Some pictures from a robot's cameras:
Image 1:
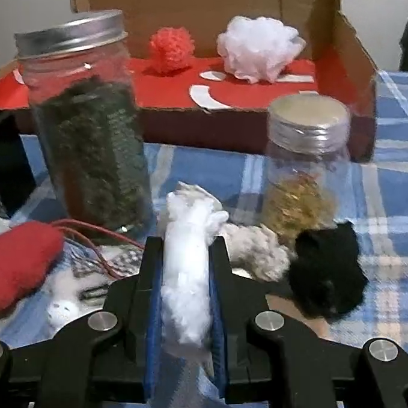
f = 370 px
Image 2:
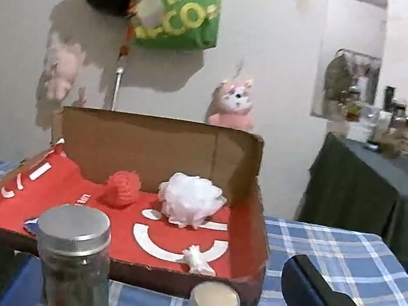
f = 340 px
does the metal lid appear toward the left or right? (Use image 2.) left
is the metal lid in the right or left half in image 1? left
